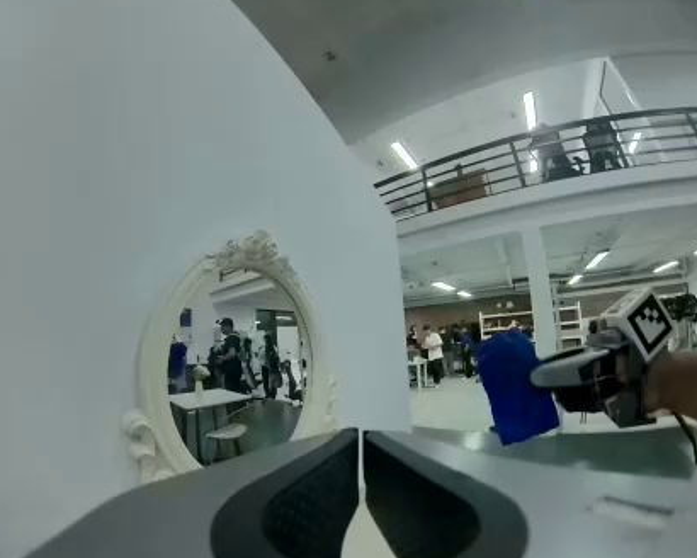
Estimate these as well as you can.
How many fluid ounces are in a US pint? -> There are 16 US fluid ounces in a US pint.
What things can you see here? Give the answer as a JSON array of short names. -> ["oval mirror with ornate frame", "white wall", "dark gripper jaws", "second gripper with a square black-and-white marker", "blue cloth-like item", "table", "people", "upper-level railing", "ceiling lights", "white pillar", "shelves"]
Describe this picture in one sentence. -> A gripper's dark jaws point across a table toward an ornate oval mirror by a white wall, while another gripper on the right holds something blue and people stand in a large open room behind.
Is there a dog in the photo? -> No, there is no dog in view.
Estimate the camera's range to the cloth near column 512, row 387. Measure in centimetres. -> The cloth near column 512, row 387 sits 26.1 centimetres from the camera.
If I drew a straight line from point column 398, row 427 to the cloth near column 512, row 387, how long would it be in centimetres? -> A straight line from point column 398, row 427 to the cloth near column 512, row 387 would be 120.1 centimetres long.
